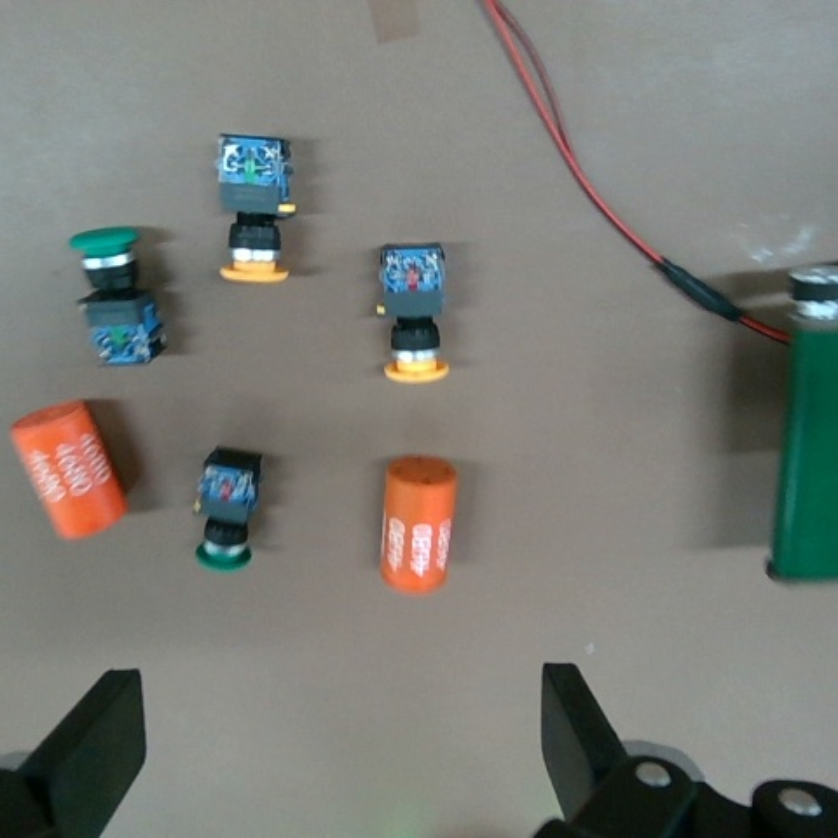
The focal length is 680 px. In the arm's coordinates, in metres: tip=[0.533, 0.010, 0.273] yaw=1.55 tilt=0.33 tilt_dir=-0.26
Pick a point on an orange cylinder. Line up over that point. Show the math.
Orange cylinder: pixel (60, 446)
Where the gripper would land: (406, 361)
Offset right in the picture ≈ -0.217 m
Offset up in the picture ≈ -0.054 m
Picture right, in the arm's axes = (cos(yaw), sin(yaw)) = (cos(1.55), sin(1.55)) = (0.021, 1.000)
Picture up, in the arm's axes = (-sin(yaw), cos(yaw)) = (-1.000, 0.021)
Move = offset right × picture right + offset up × picture up = -0.217 × (0.021, 1.000) + (-0.054) × (-1.000, 0.021) = (0.049, -0.218) m
New position = tip + move = (0.533, 0.010) + (0.049, -0.218) = (0.582, -0.208) m
Distance to move = √(0.049² + (-0.218)²) = 0.223 m
Lined up before moving (within 0.02 m)? 0.223 ≥ 0.02, so no
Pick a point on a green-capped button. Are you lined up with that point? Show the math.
Green-capped button: pixel (102, 243)
Where the gripper would land: (406, 361)
Offset right in the picture ≈ -0.171 m
Offset up in the picture ≈ 0.069 m
Picture right, in the arm's axes = (cos(yaw), sin(yaw)) = (cos(1.55), sin(1.55)) = (0.021, 1.000)
Picture up, in the arm's axes = (-sin(yaw), cos(yaw)) = (-1.000, 0.021)
Move = offset right × picture right + offset up × picture up = -0.171 × (0.021, 1.000) + 0.069 × (-1.000, 0.021) = (-0.073, -0.170) m
New position = tip + move = (0.533, 0.010) + (-0.073, -0.170) = (0.460, -0.160) m
Distance to move = √((-0.073)² + (-0.170)²) = 0.185 m
Lined up (within 0.02 m)? 0.185 ≥ 0.02, so no
